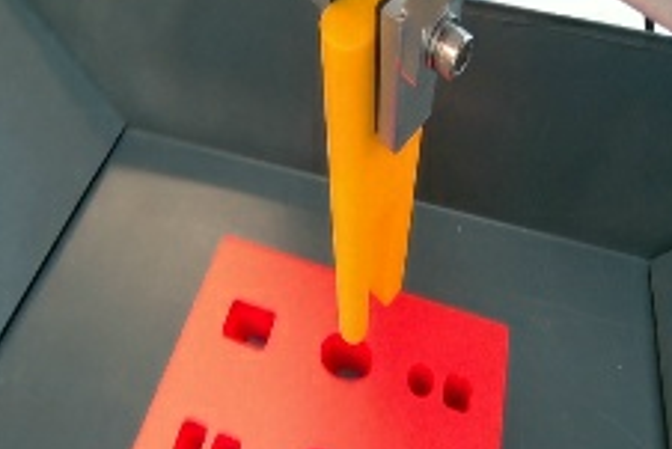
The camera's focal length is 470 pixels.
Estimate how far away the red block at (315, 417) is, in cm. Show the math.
Physical size ≈ 23.3 cm
Edge pixels: (153, 405), (500, 431)
Apparent size = √((500 − 153)² + (431 − 405)²) = 348 px
Distance from the camera = focal length × physical size ÷ apparent size = 470 × 23.3 ÷ 348 = 31.5 cm
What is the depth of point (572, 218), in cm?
41.5
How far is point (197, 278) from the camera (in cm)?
41.9
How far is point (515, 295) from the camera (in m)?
0.40
